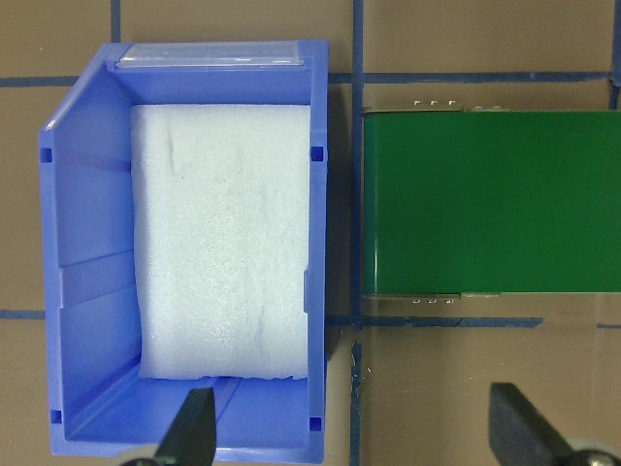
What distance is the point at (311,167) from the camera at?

12.1 in

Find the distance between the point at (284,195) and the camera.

16.4 in

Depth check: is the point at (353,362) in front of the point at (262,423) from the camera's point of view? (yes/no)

no

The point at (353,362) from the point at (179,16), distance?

15.1 in

